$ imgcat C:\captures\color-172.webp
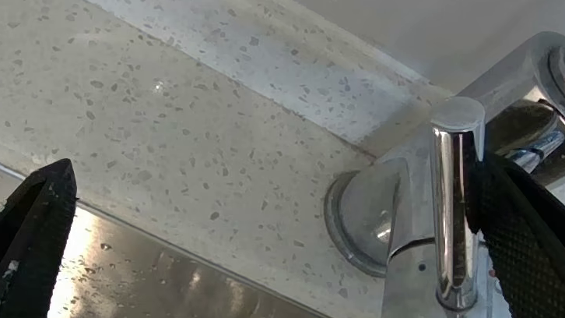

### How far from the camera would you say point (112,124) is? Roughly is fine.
19 centimeters

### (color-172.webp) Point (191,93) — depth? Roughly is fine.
22 centimeters

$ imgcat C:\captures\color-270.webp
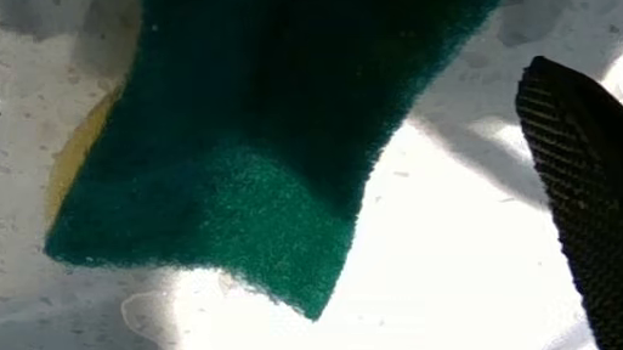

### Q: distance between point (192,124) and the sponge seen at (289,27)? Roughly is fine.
2 centimeters

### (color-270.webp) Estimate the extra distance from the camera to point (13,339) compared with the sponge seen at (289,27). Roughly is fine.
9 centimeters

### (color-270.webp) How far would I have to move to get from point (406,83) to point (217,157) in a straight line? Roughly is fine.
4 centimeters

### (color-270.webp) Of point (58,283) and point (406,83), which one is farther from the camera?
point (58,283)

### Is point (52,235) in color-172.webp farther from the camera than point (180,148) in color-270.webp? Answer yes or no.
no

